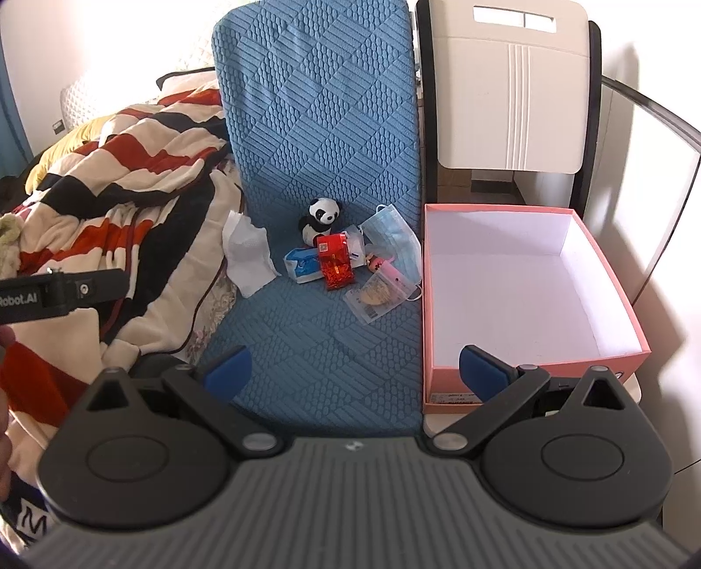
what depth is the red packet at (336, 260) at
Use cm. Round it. 57 centimeters.
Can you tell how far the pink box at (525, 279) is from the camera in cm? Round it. 55 centimeters.
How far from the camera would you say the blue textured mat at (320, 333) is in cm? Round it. 54 centimeters.
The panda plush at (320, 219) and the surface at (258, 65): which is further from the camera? The panda plush at (320, 219).
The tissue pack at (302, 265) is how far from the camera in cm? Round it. 59 centimeters.
